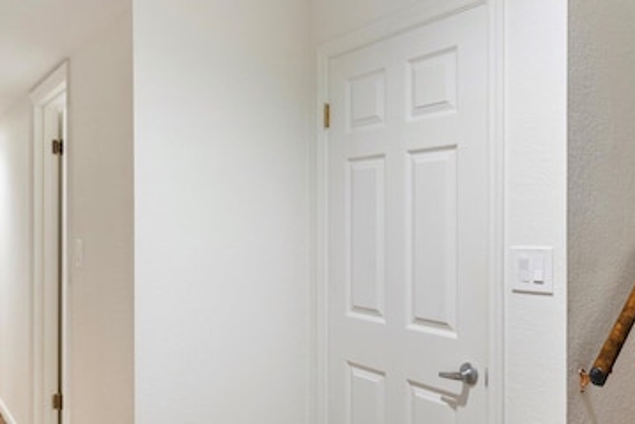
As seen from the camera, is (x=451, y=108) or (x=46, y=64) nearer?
(x=451, y=108)

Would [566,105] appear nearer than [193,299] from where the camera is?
Yes

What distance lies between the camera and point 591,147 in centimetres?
140

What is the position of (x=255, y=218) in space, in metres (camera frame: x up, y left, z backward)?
(-0.02, 0.24, -2.13)

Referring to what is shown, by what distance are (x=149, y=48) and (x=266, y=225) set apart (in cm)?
77

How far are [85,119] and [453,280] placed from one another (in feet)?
5.51

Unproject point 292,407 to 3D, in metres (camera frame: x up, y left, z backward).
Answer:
(-0.82, 0.09, -2.22)

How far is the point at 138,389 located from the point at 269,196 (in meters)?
0.84

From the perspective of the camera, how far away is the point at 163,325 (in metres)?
1.91

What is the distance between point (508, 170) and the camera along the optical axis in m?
1.47

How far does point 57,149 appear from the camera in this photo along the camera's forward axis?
10.2ft

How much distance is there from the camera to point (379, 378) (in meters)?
1.94

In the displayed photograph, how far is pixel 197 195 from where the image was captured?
1993mm

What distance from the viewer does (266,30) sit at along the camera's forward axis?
2160mm

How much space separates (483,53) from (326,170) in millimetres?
853

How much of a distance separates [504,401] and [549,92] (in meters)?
0.91

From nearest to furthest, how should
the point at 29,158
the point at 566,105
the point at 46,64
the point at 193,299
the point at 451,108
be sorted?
the point at 566,105 < the point at 451,108 < the point at 193,299 < the point at 46,64 < the point at 29,158

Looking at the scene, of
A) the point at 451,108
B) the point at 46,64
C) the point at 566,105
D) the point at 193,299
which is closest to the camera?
the point at 566,105

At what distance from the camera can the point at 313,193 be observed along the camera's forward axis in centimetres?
224

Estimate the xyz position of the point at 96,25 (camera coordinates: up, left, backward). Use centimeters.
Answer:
(73, 85, -215)

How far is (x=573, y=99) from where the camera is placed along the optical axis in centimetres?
134

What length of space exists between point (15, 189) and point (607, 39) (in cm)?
363

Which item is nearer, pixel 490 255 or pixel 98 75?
pixel 490 255
